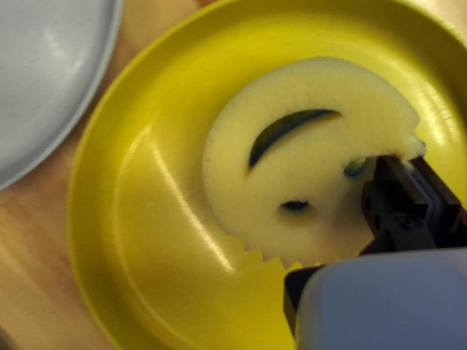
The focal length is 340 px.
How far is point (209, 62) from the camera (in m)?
0.18
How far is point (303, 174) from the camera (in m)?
0.15
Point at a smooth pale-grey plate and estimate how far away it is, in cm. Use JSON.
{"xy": [6, 85], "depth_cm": 17.6}
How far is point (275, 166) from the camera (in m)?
0.15
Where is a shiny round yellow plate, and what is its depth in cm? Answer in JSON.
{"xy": [137, 266], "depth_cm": 20.9}
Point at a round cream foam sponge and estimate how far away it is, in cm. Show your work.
Pixel: (312, 142)
Edges: (250, 249), (362, 67)
Apparent size = √((362 − 250)² + (249 − 67)²) = 214 px
True size ≈ 9.7 cm
Depth = focal length × true size / apparent size = 340 × 9.7 / 214 = 15.4 cm
